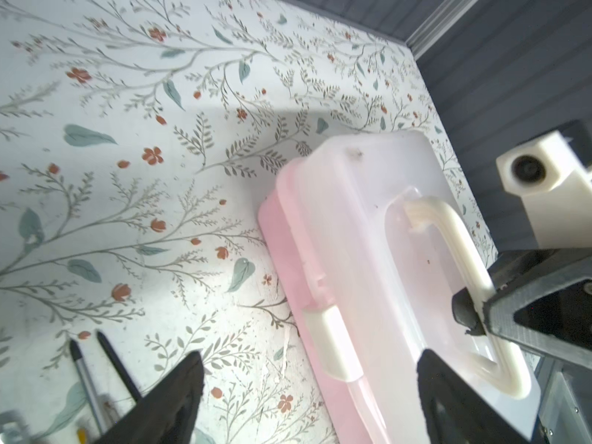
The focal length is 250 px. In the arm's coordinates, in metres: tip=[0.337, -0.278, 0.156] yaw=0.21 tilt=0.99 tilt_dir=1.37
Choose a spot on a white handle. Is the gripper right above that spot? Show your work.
White handle: at (454, 230)
Where the gripper would land: (217, 352)
Offset right in the picture ≈ 0.092 m
Offset up in the picture ≈ 0.063 m
Picture right, in the arm's axes = (cos(yaw), sin(yaw)) = (cos(0.21), sin(0.21)) = (0.978, 0.208)
Picture up, in the arm's axes = (-sin(yaw), cos(yaw)) = (-0.208, 0.978)
Move = offset right * picture right + offset up * picture up = 0.092 * (0.978, 0.208) + 0.063 * (-0.208, 0.978) = (0.077, 0.081) m
New position = tip + move = (0.337, -0.278) + (0.077, 0.081) = (0.414, -0.197) m
Length of the move = sqrt(0.077^2 + 0.081^2) = 0.112 m
Lined up (within 0.02 m)? 0.112 >= 0.02, so no
